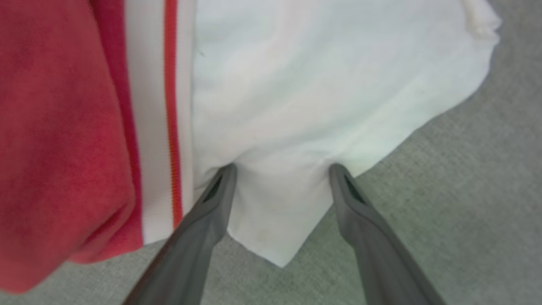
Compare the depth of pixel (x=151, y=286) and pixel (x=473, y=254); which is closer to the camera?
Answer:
pixel (x=151, y=286)
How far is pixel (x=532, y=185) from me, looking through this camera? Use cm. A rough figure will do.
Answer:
9 centimeters
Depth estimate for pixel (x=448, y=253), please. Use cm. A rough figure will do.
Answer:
10 centimeters
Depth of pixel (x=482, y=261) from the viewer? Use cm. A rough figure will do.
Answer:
10 centimeters
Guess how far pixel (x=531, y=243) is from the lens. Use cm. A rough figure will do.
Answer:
10 centimeters
